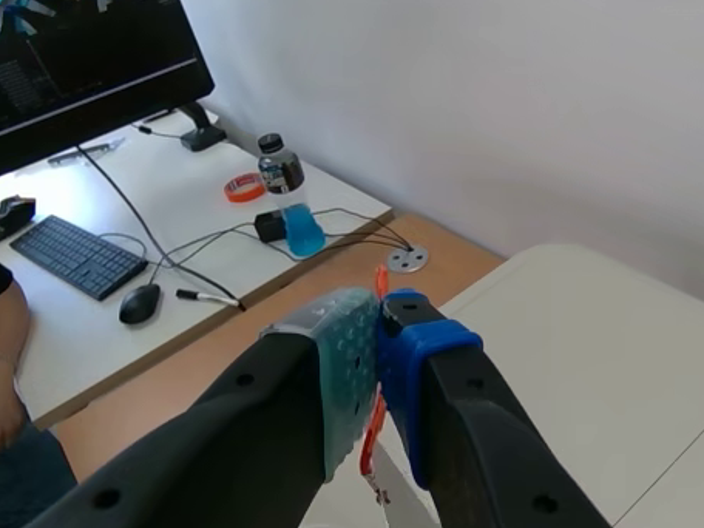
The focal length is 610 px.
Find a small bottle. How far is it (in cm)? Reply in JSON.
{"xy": [281, 170], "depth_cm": 99.9}
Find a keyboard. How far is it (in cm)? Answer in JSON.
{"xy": [96, 266], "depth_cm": 117.6}
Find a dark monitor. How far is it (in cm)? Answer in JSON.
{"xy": [65, 42], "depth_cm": 116.3}
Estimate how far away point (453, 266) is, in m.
1.023
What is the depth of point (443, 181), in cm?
103.2
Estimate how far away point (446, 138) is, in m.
0.963
